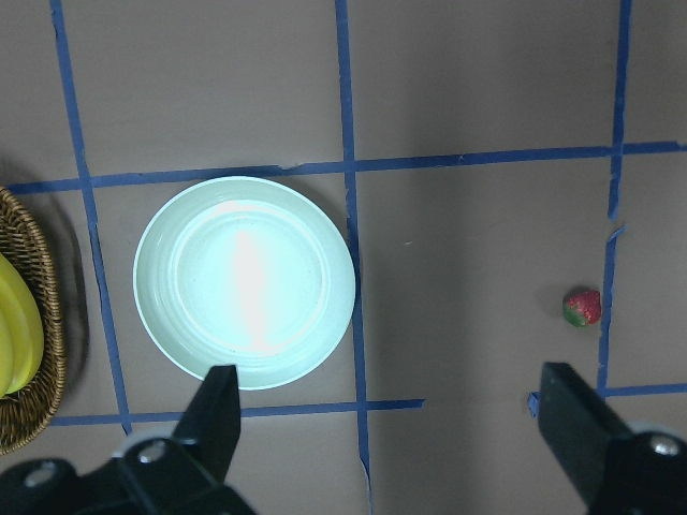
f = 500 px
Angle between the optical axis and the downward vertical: 13 degrees
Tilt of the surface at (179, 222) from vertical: 67 degrees
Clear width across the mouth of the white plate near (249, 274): 18.6cm
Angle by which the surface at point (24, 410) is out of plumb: 57 degrees
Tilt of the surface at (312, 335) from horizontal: 20 degrees
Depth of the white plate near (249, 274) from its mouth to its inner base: 1.6cm
